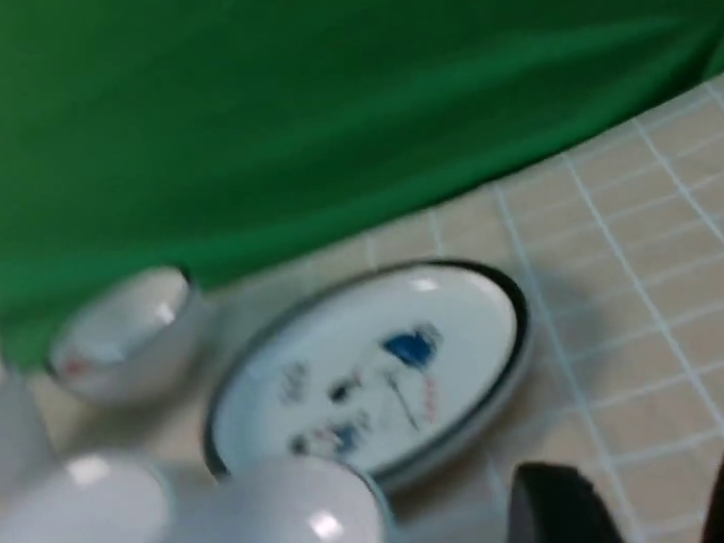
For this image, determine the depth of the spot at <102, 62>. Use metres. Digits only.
0.655
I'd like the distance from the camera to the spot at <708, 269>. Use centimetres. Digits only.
49.6
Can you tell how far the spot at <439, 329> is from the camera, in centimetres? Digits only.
54.3
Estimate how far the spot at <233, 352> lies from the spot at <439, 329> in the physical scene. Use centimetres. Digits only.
16.6
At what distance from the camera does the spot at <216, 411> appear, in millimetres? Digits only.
542
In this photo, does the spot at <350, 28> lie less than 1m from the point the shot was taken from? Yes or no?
Yes.
